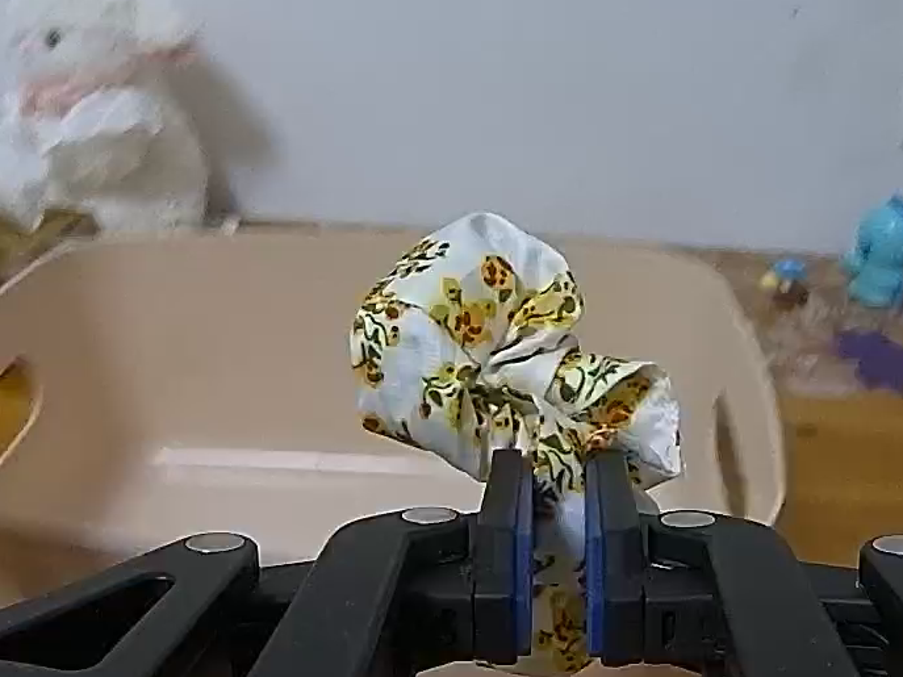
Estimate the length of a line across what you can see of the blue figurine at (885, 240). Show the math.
Real size: about 7.8 cm
Endpoints: (870, 307), (896, 193)
Size in pixels = sqrt((896 - 870)^2 + (307 - 193)^2) = 117 px
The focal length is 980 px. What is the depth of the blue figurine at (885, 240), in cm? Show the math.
Distance from the camera = focal length * real size / size in pixels = 980 * 7.8 / 117 = 65.3 cm
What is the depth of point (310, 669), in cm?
6.8
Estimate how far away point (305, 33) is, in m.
0.677
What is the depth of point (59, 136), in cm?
56.7
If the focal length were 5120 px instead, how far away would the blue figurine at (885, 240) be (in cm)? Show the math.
Distance from the camera = focal length * real size / size in pixels = 5120 * 7.8 / 117 = 341.3 cm
